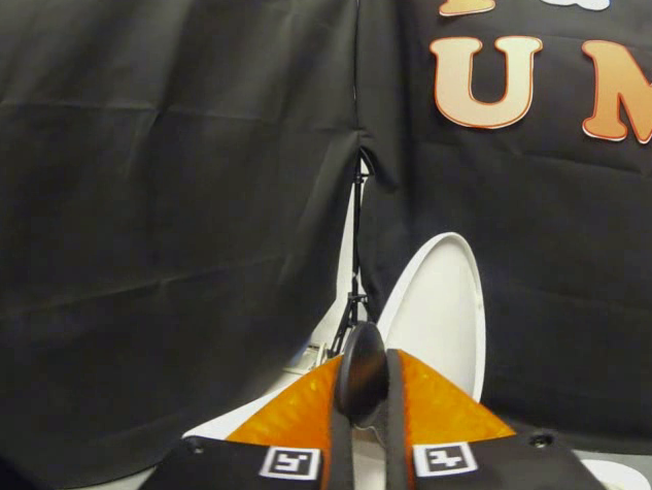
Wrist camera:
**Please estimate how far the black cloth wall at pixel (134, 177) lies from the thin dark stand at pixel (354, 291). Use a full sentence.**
As the crow flies, the black cloth wall at pixel (134, 177) to the thin dark stand at pixel (354, 291) is 90.5cm.

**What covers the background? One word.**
Cloth

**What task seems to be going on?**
Handling a white, plate-like object

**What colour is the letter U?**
Cream with an orange edge

